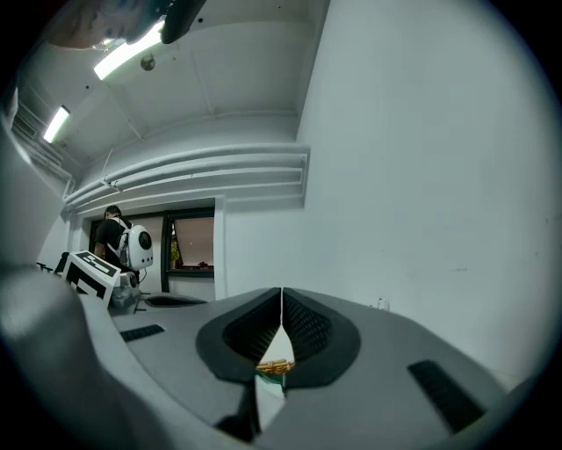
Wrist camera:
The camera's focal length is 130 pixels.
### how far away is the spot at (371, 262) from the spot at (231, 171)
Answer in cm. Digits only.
144.6

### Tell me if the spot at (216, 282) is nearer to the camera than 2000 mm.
Yes

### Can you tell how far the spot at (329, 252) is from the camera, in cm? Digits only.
87.7

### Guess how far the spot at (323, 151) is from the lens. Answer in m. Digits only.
0.879

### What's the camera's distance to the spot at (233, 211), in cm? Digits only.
134.9

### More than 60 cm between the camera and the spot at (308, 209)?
Yes

